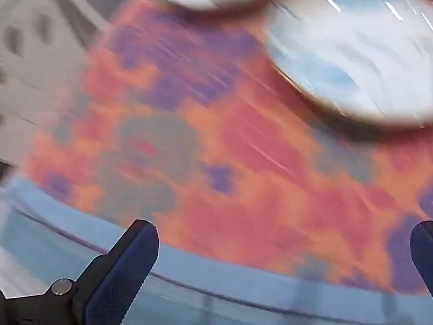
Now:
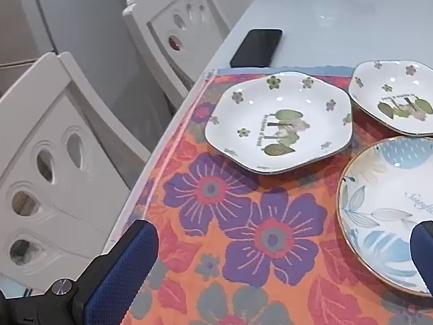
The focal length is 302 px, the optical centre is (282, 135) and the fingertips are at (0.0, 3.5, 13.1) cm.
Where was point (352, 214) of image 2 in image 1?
[287, 43]
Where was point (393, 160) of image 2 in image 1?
[342, 3]
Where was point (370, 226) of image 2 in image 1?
[306, 54]
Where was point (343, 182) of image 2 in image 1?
[281, 14]
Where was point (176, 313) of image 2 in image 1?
[94, 143]
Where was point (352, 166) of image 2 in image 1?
[292, 2]
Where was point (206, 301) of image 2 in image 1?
[125, 128]
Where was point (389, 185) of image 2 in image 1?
[335, 24]
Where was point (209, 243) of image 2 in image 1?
[138, 76]
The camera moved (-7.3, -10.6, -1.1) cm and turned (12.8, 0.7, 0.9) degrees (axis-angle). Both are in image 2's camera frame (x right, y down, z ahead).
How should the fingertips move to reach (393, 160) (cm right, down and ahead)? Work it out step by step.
In image 1: (342, 3)
Lens distortion: too large to triangulate
Depth by eye ~ 34.9 cm
Right of the camera ~ 13.5 cm
Down from the camera ~ 3.0 cm
From the fingertips = (right, down, depth) - fingertips = (13.5, 3.0, 34.9) - (0.0, 3.5, 13.1) = (13.5, -0.5, 21.8) cm
Between the fingers? no
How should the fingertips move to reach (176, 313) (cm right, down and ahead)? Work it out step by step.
In image 1: (94, 143)
Lens distortion: too large to triangulate
Depth by eye ~ 23.6 cm
Right of the camera ~ -10.0 cm
Down from the camera ~ 16.7 cm
From the fingertips = (right, down, depth) - fingertips = (-10.0, 16.7, 23.6) - (0.0, 3.5, 13.1) = (-10.0, 13.2, 10.5) cm
Between the fingers? no
